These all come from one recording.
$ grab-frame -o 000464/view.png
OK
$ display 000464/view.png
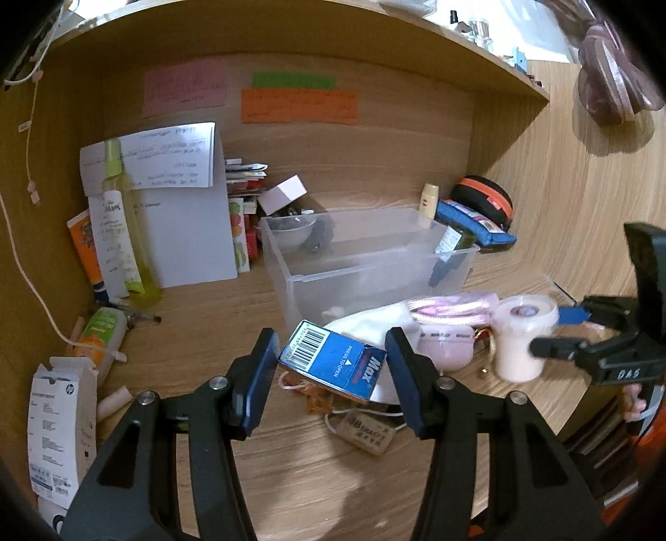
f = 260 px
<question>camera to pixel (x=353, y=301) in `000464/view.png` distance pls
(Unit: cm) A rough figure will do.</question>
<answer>27 cm.</answer>
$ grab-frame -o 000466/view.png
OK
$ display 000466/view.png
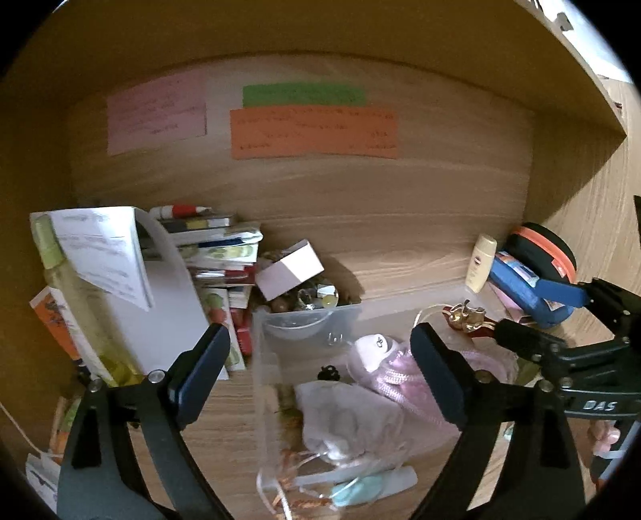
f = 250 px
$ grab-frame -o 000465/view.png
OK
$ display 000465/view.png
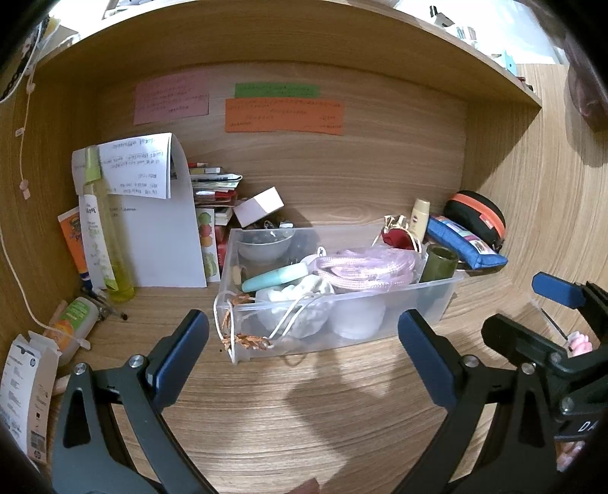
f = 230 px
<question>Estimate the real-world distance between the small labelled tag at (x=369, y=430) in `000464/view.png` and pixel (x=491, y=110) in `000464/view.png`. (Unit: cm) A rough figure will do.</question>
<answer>65 cm.</answer>
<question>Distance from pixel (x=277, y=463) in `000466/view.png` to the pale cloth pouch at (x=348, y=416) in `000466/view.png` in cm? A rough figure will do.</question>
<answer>6 cm.</answer>
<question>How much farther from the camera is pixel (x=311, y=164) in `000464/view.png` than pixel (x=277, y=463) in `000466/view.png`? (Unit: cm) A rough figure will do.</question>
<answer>33 cm.</answer>
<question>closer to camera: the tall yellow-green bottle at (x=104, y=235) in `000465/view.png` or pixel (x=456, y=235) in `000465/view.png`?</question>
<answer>The tall yellow-green bottle at (x=104, y=235) in `000465/view.png`.</answer>
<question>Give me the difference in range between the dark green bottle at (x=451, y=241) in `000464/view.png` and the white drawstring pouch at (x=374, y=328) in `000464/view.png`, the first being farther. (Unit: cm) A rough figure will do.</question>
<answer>13 cm.</answer>
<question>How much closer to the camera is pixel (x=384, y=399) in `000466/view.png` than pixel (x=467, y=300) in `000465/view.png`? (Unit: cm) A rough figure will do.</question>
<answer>14 cm.</answer>
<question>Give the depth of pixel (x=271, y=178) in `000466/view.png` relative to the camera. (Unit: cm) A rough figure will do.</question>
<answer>28 cm.</answer>
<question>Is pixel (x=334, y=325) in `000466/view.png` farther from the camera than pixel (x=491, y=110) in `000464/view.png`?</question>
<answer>No.</answer>
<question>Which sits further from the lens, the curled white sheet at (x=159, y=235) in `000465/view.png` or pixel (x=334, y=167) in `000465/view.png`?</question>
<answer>Pixel (x=334, y=167) in `000465/view.png`.</answer>
